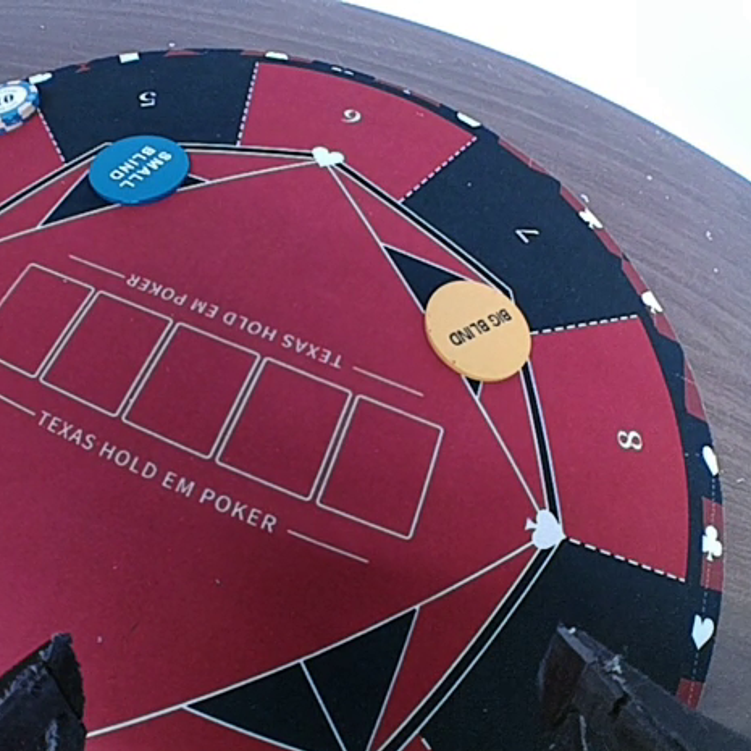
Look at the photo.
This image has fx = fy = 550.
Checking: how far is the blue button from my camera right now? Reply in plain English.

It's 239mm away.

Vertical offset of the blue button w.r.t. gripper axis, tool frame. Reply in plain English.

Just 84mm up.

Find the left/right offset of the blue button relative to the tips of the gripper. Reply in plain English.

82mm to the left.

